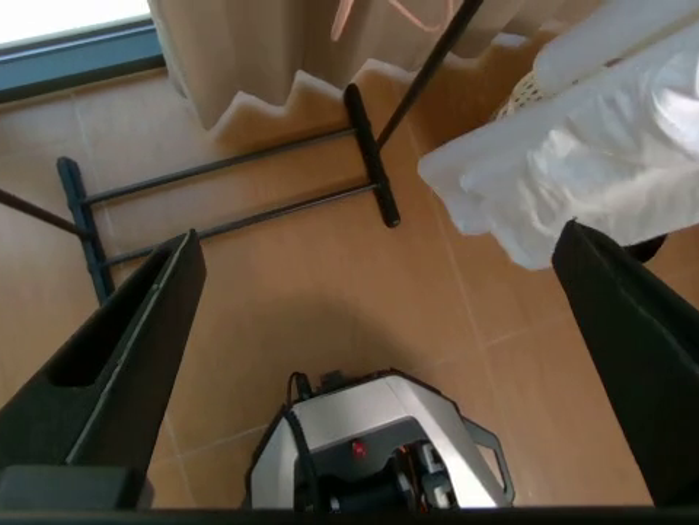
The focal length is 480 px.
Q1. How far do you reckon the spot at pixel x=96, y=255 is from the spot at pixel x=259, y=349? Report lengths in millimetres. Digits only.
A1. 461

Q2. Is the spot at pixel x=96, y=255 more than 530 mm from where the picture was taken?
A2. yes

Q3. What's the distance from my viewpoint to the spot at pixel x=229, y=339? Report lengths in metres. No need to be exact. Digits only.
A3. 1.21

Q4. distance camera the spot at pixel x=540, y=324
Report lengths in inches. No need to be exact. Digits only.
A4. 54

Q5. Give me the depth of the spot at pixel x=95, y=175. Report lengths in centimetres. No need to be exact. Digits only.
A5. 119

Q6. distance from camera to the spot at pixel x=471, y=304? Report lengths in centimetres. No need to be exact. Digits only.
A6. 135

